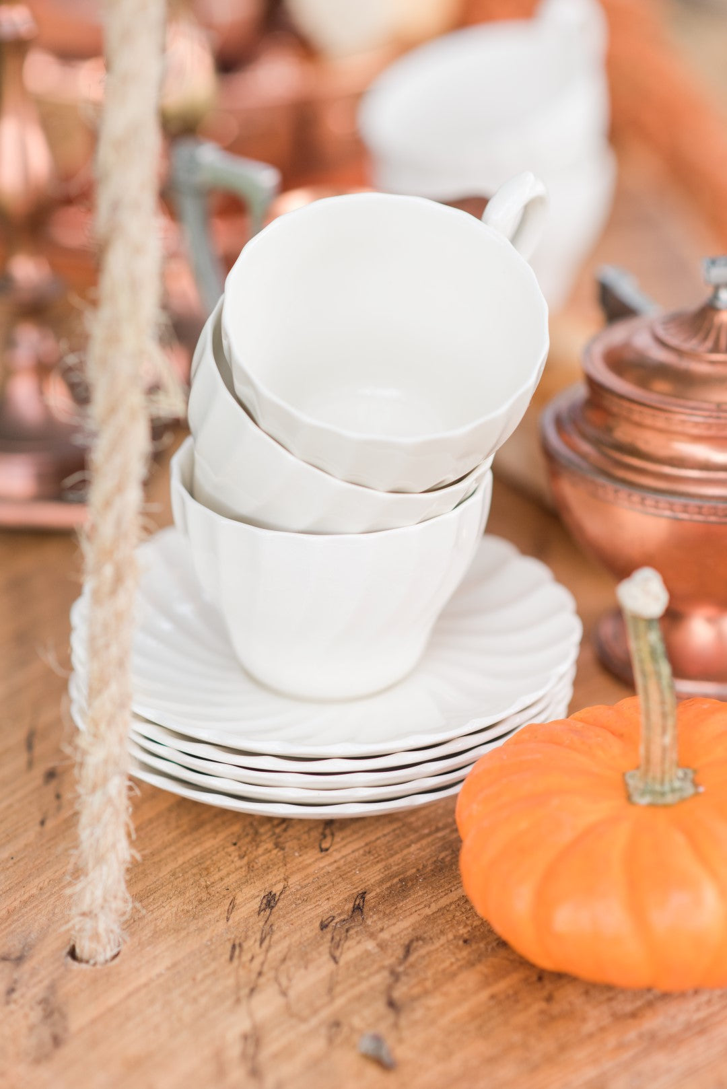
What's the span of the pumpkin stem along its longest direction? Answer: Around 2.3 in.
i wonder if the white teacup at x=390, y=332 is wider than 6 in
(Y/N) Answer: N.
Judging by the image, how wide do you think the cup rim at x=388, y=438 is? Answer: Around 3.2 in.
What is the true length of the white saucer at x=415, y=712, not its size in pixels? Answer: Around 5.6 in.
